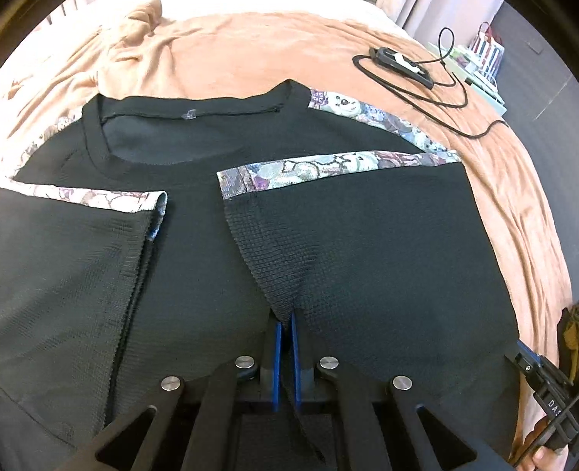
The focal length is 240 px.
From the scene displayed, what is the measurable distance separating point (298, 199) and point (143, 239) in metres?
0.095

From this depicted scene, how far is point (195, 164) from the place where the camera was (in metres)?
0.145

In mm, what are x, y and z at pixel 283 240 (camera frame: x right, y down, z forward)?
(-3, 3, 129)

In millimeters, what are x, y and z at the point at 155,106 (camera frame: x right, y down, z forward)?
(-110, -111, 154)

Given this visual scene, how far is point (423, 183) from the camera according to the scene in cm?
16.6

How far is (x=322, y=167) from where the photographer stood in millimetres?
155

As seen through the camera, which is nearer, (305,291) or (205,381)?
(205,381)

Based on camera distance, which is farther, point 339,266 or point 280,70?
point 280,70

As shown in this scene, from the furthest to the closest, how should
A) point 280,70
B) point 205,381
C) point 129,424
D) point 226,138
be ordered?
point 280,70, point 226,138, point 205,381, point 129,424

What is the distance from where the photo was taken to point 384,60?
0.238m

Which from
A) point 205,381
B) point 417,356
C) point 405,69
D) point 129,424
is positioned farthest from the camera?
point 405,69

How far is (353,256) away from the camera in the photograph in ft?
0.442

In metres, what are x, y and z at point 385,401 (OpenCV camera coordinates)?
(0.032, 0.052, 0.058)

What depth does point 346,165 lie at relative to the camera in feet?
0.522

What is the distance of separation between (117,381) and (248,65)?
27.7 cm

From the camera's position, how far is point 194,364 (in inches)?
3.97

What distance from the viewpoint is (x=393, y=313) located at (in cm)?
12.5

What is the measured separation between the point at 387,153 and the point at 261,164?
10.1 centimetres

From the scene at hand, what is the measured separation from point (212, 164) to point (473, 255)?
0.698ft

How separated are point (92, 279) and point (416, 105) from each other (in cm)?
34.0

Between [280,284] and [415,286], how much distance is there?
3.45 inches

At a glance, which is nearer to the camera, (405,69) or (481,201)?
(481,201)

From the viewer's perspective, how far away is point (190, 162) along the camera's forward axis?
0.145 meters
